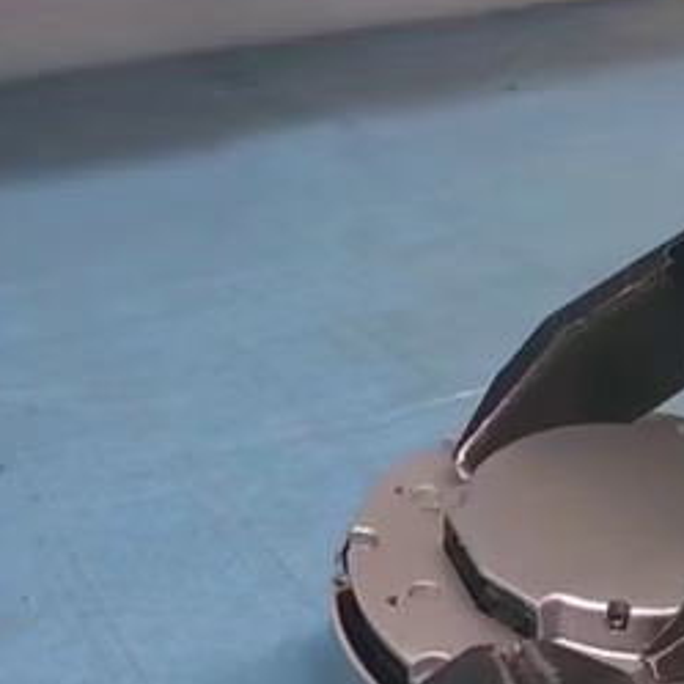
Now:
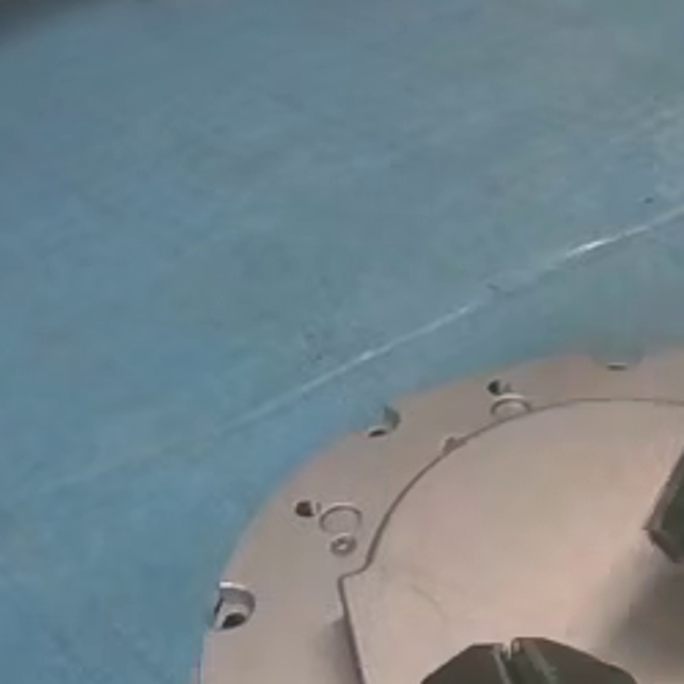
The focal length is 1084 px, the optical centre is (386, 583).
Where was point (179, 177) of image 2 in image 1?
[352, 259]
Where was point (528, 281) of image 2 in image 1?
hidden
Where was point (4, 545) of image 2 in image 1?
[189, 474]
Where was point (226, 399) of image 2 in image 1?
[359, 409]
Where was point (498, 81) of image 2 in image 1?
[609, 225]
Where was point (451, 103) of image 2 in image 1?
[569, 236]
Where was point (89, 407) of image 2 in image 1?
[260, 400]
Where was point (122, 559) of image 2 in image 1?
[269, 493]
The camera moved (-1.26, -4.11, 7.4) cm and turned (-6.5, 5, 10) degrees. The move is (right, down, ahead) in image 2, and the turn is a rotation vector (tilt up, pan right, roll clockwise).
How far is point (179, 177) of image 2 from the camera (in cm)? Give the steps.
Match in image 1: (352, 259)
Lens distortion: small
With the camera's turn undone = (352, 259) rotated by (6.5, -5, -10) degrees = (184, 137)
Shift in y = 137 - 177 = -40 px
Pixels from centre = 137 - 583 = -446 px
Depth = (focal length * move down - pixels from centre * move ahead) / shift = (1084 * (-4.11) - (-446) * 7.4) / (-40) = (-4455.24 - (-3300.4)) / (-40) = -1154.84 / (-40) = 28.9 cm
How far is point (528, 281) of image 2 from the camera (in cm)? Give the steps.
Match in image 1: hidden, so can't triangulate
Depth: about 24.0 cm
